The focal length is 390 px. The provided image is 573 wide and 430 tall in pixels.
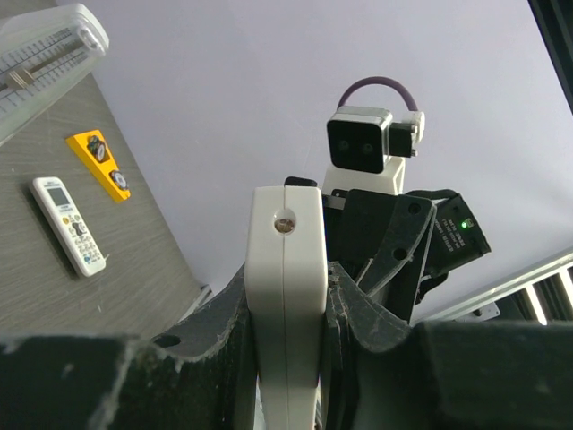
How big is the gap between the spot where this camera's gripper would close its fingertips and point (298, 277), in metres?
0.056

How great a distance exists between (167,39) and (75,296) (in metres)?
0.607

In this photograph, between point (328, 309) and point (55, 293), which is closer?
point (328, 309)

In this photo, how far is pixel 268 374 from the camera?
0.115 metres

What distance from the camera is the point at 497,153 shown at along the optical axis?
845mm

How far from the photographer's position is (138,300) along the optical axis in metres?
0.600

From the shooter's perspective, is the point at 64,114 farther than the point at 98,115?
No

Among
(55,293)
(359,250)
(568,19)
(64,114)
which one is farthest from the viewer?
(568,19)

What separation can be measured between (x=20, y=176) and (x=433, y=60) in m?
0.789

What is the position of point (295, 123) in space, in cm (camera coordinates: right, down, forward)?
(2.2, -20.2, 85.3)

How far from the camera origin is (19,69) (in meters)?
0.322

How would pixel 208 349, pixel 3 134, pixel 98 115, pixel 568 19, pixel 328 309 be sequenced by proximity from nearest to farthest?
pixel 208 349 → pixel 328 309 → pixel 3 134 → pixel 98 115 → pixel 568 19

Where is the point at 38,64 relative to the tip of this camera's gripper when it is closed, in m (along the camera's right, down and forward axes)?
(-0.207, -0.143, 0.175)

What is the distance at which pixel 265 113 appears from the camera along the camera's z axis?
853mm

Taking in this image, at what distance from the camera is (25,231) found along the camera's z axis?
17.31 inches

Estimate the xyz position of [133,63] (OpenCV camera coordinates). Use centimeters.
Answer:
(-33.1, -33.0, 84.9)

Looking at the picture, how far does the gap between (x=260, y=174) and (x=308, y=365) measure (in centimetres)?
76.9

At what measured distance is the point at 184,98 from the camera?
2.801 feet

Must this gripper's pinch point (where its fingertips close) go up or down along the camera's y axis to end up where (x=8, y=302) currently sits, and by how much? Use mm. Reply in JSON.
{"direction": "down", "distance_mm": 65}

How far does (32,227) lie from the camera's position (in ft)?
1.484

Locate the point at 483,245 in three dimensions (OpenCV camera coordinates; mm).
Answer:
(155, 23, 295)

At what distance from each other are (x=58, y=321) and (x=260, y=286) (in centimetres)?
42.2

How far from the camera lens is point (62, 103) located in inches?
25.43

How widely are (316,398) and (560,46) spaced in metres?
2.874

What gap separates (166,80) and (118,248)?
422 millimetres

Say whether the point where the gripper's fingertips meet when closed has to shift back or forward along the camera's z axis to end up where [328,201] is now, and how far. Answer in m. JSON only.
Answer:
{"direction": "forward", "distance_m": 0.133}

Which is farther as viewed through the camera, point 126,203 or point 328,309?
point 126,203
